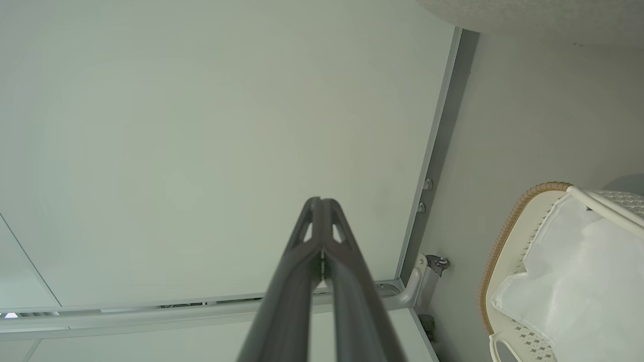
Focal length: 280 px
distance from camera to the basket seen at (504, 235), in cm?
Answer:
Roughly 42.1 centimetres.
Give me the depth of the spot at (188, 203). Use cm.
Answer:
The camera is 77.3 centimetres from the spot at (188, 203).
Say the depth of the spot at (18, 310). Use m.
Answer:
The camera is 0.799 metres from the spot at (18, 310).
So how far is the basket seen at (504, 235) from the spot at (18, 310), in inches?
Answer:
Straight line: 53.6 inches.
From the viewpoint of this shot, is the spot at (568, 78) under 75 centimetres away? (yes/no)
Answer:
Yes.
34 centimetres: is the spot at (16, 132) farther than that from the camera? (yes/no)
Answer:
Yes.
